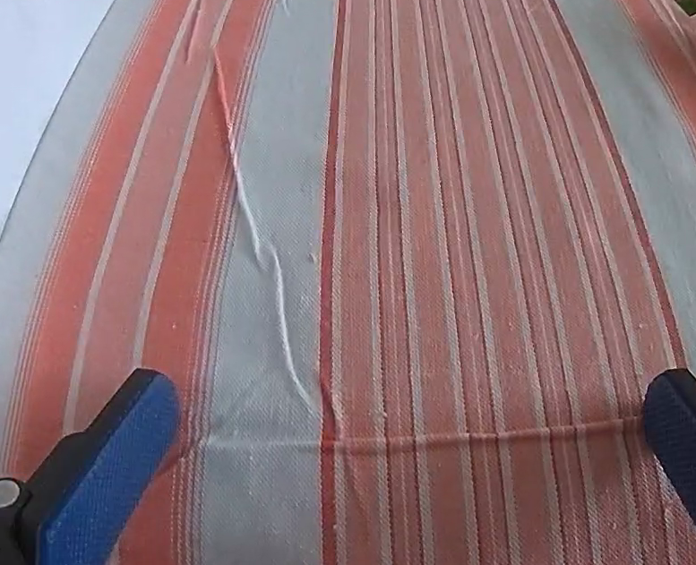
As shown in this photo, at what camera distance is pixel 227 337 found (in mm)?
129

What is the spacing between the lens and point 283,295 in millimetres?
134

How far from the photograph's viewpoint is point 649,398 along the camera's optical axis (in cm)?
10.3

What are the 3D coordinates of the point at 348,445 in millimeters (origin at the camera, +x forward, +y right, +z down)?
(114, 0, 35)

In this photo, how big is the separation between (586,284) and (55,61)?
18.8cm

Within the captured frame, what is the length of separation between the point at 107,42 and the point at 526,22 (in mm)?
167

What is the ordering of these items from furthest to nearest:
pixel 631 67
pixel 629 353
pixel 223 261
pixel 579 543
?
pixel 631 67 → pixel 223 261 → pixel 629 353 → pixel 579 543

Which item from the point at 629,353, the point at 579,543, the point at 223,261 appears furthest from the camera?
the point at 223,261

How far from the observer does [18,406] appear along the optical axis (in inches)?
4.83

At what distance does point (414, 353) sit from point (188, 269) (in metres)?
0.06

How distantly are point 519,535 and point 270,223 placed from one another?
0.319 feet

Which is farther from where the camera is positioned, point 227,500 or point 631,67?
point 631,67

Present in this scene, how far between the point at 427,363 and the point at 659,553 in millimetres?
68

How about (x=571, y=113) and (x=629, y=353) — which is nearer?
(x=629, y=353)

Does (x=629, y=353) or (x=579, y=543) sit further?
(x=629, y=353)

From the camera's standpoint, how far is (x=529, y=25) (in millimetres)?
180

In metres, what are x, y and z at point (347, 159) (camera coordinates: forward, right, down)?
(0.153, 0.000, -0.034)

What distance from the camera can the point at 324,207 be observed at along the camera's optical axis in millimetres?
145

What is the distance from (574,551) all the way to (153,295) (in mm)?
114

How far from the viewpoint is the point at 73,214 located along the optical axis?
15.2 cm

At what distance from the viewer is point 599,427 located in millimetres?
111

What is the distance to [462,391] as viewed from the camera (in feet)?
0.39

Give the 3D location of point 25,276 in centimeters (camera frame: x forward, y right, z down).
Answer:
(14.2, -9.4, 0.1)
